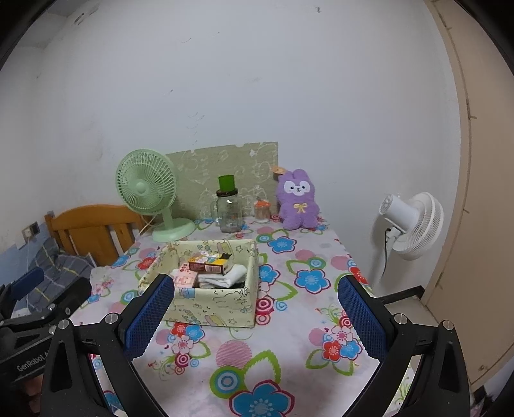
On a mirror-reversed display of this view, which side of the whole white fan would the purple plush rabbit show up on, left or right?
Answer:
right
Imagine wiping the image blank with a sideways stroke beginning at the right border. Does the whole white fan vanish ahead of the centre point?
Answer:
yes
